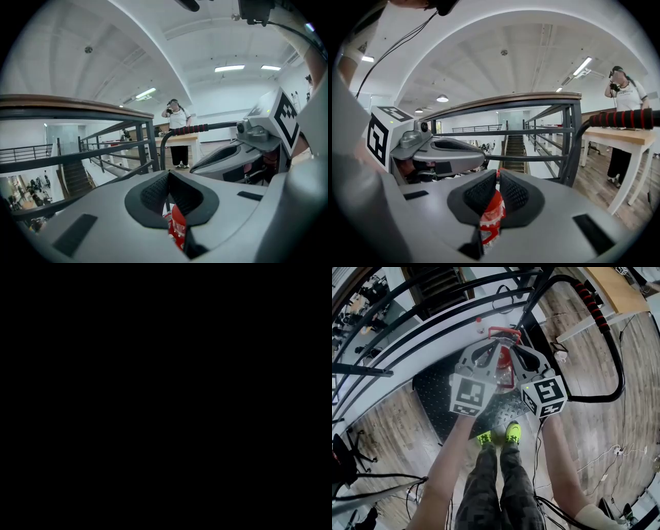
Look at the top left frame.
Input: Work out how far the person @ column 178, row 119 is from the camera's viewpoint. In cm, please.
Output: I'd estimate 159.5 cm.
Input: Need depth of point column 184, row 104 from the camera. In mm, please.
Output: 4256 mm, roughly.
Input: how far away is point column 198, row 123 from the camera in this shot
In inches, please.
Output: Maybe 159.0 in.
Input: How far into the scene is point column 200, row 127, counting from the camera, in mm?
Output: Point column 200, row 127 sits about 374 mm away.
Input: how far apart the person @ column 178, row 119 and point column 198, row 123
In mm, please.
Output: My estimate is 2878 mm.
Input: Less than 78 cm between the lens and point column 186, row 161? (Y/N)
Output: N.
